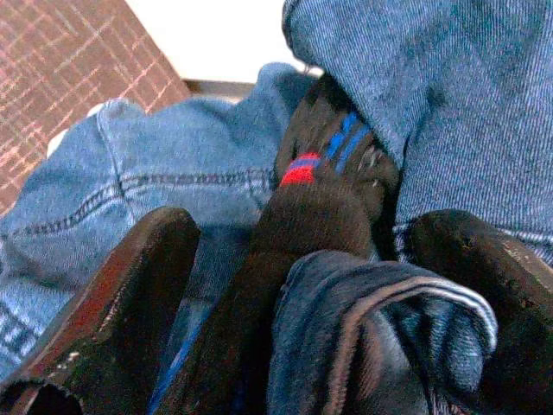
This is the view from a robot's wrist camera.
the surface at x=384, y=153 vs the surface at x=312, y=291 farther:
the surface at x=384, y=153
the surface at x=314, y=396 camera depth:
56 mm
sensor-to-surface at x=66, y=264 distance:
131 mm
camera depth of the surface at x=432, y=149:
110 mm
